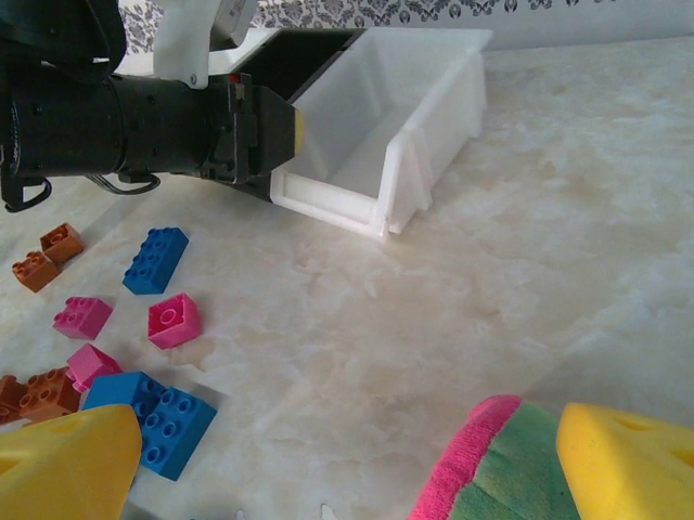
Operator: Would shifting the orange-brown brick at pixel column 51, row 398 a little to the right in the picture bring it closer to the magenta-pink lego at pixel column 175, row 319 there?
A: yes B: no
Robot: A
Operator: Rotate this image 180 degrees: would the blue brick at pixel column 148, row 276 then appear higher than the orange-brown brick at pixel column 51, row 398?
A: no B: yes
Robot: A
Operator: If this image were rotated a full 360 degrees, on which side of the orange-brown brick at pixel column 51, row 398 would the magenta-pink lego at pixel column 175, row 319 be, left or right?
A: left B: right
Robot: B
Operator: To centre the pink brick at pixel column 88, row 363 in a zoomed-in view, which direction should the view window pan, left or right?
A: left B: right
Robot: A
